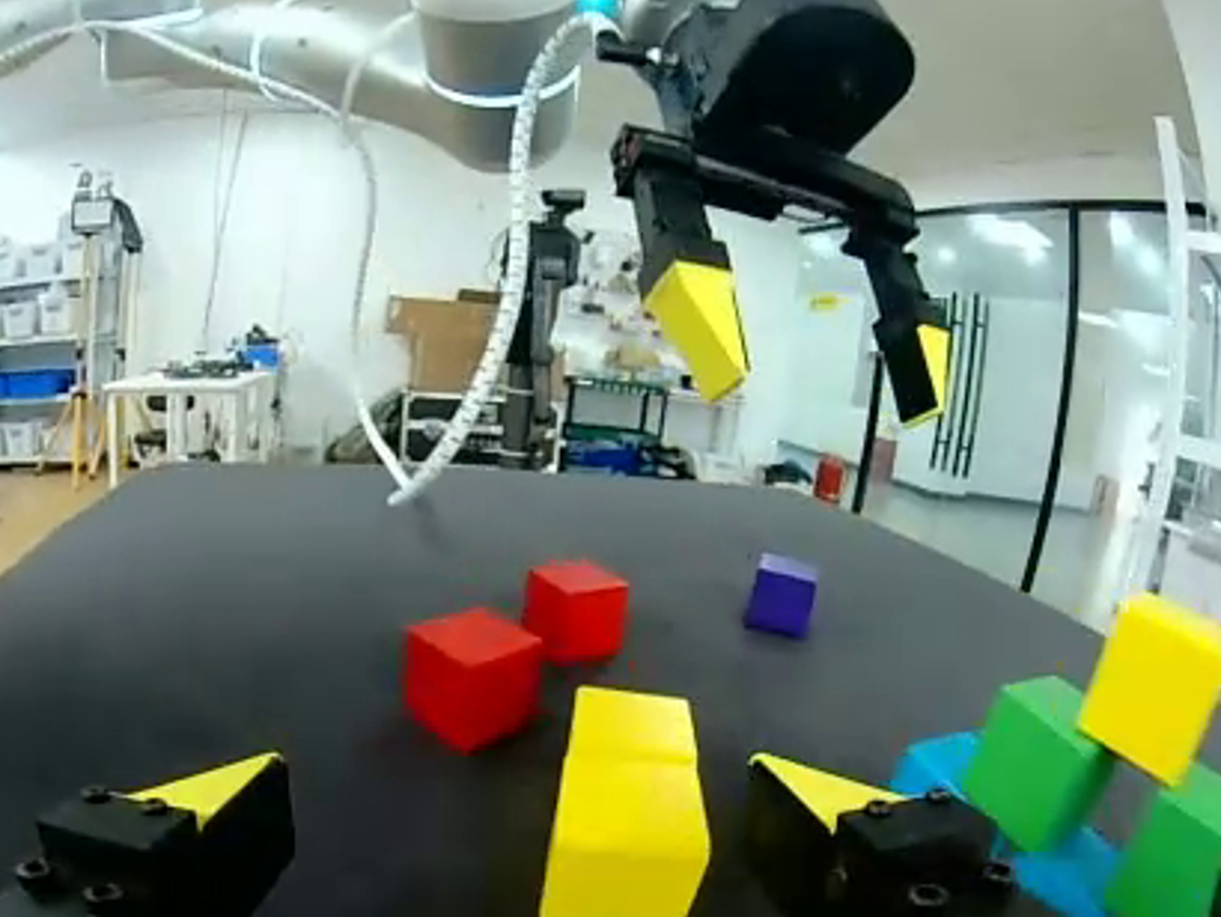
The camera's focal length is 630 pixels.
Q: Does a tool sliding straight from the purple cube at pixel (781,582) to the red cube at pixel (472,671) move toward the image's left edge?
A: yes
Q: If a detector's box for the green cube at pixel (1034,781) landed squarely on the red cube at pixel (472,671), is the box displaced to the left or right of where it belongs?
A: left
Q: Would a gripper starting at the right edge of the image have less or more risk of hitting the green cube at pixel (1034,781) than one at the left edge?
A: more
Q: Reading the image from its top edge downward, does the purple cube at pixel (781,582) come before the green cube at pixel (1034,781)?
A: yes
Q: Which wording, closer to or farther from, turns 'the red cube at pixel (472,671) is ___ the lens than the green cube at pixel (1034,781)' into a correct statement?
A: farther from
